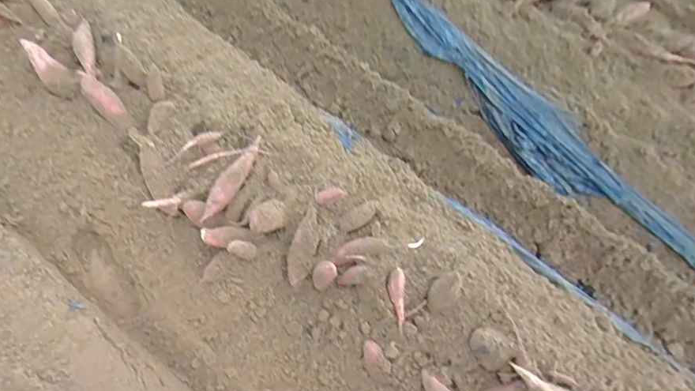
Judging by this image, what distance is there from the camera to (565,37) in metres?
1.94

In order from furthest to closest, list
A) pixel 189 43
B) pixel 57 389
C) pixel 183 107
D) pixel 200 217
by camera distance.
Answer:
pixel 189 43 > pixel 183 107 > pixel 200 217 > pixel 57 389

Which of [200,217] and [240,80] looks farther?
[240,80]

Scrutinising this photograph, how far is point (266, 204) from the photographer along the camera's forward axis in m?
1.25

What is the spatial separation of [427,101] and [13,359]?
161.6 cm

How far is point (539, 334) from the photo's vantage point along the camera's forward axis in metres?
1.26

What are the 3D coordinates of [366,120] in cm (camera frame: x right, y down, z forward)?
(5.5, -26.6, 176.4)

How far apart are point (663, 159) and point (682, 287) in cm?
43.8

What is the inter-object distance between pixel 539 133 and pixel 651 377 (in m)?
0.82

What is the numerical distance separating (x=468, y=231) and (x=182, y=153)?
2.810 feet

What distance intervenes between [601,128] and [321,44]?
995 millimetres

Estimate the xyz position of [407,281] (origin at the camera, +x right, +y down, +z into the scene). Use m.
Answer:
(0.148, 0.228, 1.293)

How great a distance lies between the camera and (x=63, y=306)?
3.752ft

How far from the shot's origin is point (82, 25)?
1.49 meters

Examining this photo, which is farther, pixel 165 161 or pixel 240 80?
pixel 240 80

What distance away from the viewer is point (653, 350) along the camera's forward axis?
1.49 meters

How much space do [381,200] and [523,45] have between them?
3.037 feet

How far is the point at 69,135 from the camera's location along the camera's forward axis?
53.35 inches

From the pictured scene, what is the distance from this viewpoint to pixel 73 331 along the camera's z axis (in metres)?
1.10

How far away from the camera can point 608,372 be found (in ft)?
4.23

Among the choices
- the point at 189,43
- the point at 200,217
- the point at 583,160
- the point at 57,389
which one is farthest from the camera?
the point at 583,160

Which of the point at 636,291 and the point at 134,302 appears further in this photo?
the point at 636,291

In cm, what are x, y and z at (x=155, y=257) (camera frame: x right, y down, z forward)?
(-55.3, 17.9, 129.8)
